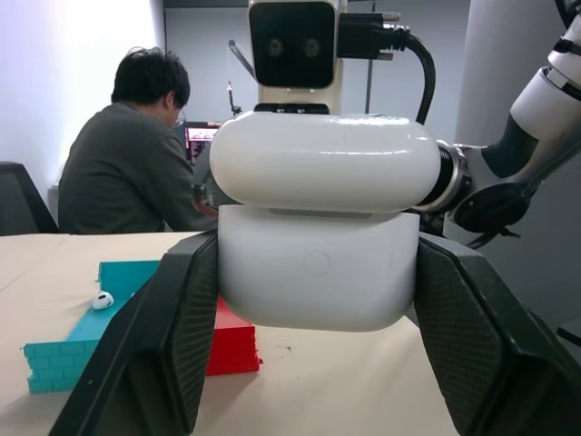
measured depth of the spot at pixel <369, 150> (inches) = 2.9
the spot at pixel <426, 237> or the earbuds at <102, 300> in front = spot at pixel <426, 237>
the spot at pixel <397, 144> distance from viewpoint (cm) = 7.5
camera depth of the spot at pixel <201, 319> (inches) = 2.9
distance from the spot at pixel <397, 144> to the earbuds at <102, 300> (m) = 0.343
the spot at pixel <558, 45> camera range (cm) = 26.0
